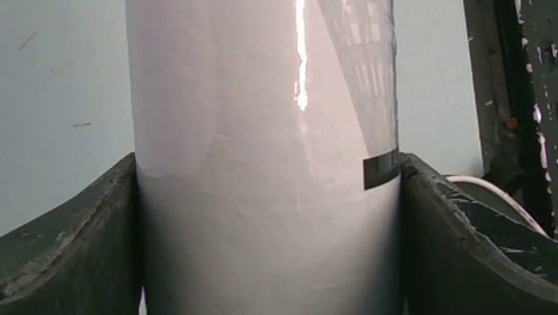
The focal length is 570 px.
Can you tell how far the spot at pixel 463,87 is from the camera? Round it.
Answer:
35 centimeters.
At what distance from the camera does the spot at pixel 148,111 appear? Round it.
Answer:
11 centimeters.
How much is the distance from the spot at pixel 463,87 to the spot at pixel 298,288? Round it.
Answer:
27 centimeters.
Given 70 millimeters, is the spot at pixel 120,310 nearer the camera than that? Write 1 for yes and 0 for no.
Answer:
0
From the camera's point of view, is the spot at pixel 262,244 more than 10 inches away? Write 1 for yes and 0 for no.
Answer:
0
